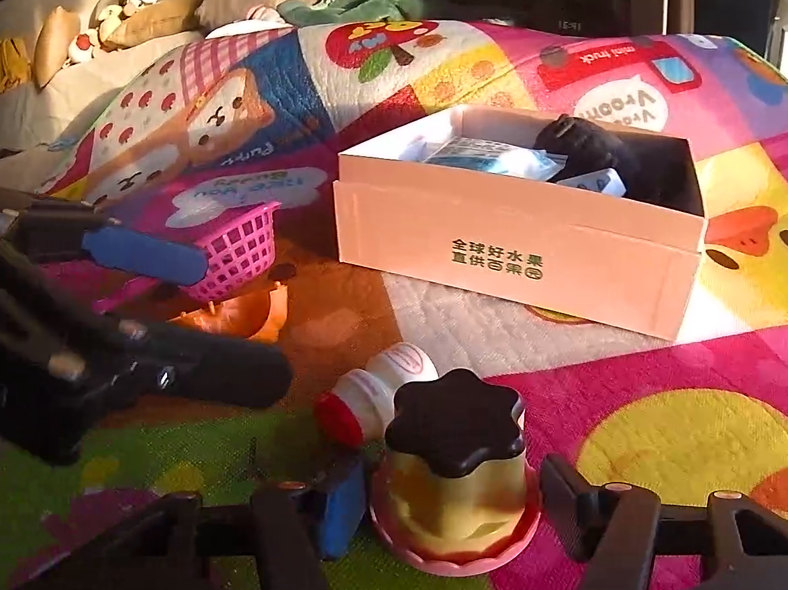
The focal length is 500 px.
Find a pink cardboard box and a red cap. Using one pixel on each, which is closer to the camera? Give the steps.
Pink cardboard box: pixel (513, 247), depth: about 24.7 cm
Red cap: pixel (339, 420), depth: about 16.8 cm
Compare the depths: 16.8 < 24.7
Closer: red cap
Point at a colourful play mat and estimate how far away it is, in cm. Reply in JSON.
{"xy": [715, 441], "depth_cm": 18.8}
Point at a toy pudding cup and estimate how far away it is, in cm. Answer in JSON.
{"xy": [457, 475], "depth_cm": 10.9}
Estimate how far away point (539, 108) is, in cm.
42.8
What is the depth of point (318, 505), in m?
0.096
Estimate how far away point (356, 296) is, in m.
0.269
